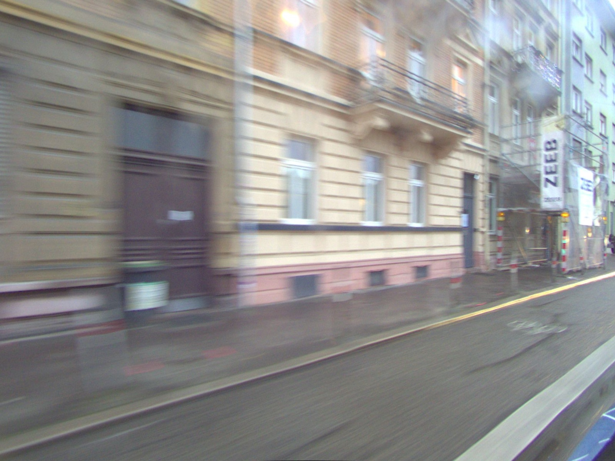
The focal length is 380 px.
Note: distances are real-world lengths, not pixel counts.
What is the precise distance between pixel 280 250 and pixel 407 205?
14.7 ft

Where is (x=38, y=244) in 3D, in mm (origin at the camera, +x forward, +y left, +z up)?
(5139, 3610, -182)

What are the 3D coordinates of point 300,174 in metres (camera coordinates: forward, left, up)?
(8.41, 0.16, 1.18)

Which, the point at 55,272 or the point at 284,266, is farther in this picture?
the point at 284,266

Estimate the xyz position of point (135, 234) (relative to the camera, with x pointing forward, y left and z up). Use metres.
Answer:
(6.19, 2.78, -0.06)

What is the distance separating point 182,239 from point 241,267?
1.17 meters

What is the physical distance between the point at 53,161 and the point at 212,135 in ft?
8.55

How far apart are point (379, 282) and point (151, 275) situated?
19.4 feet

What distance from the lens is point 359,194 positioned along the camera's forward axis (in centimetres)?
934

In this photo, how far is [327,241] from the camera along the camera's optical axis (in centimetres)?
859

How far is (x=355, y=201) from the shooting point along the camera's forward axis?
925 cm

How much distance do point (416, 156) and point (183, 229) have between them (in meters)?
7.05

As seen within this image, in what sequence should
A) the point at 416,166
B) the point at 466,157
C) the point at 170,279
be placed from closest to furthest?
the point at 170,279 → the point at 416,166 → the point at 466,157

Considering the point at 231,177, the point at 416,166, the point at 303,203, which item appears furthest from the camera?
the point at 416,166

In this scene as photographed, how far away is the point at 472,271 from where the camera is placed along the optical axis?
1291 cm

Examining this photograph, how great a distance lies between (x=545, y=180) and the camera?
13.0 m

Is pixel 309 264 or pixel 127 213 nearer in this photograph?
pixel 127 213

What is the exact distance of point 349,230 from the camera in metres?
9.14

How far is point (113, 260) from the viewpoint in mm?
6000

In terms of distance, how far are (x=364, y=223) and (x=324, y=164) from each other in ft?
6.81

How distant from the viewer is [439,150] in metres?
11.4

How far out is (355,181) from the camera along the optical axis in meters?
9.27

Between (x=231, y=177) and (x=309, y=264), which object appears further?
(x=309, y=264)
